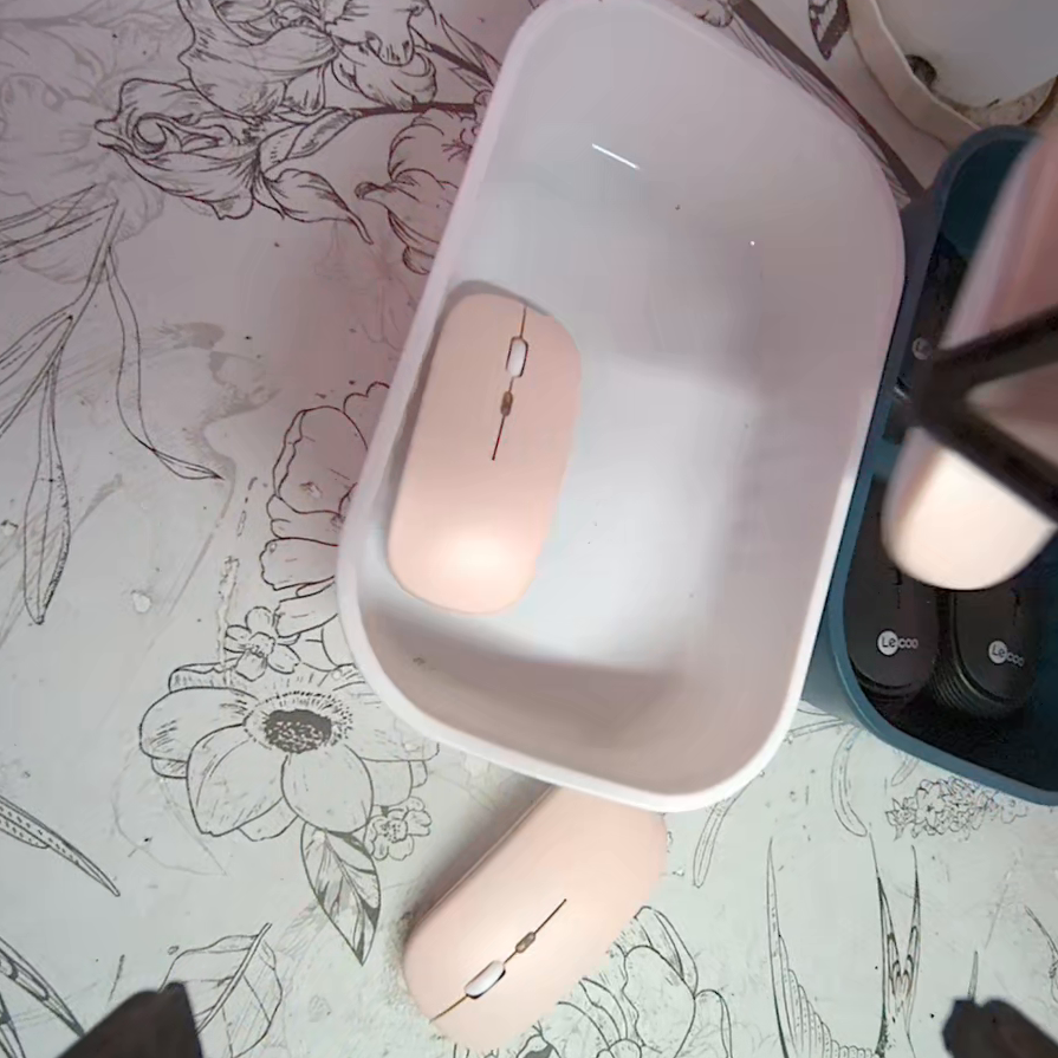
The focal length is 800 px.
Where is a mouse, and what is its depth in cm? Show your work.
Pixel: (497, 407)
Edges: (448, 610), (524, 302)
Size in the image = sqrt((524 - 448)^2 + (610 - 302)^2) = 317 px
Physical size ≈ 11.1 cm
Depth = focal length * physical size / size in the image = 800 * 11.1 / 317 = 28.0 cm
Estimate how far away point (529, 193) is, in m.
0.32
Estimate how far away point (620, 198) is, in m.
0.33
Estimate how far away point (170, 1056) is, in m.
0.09
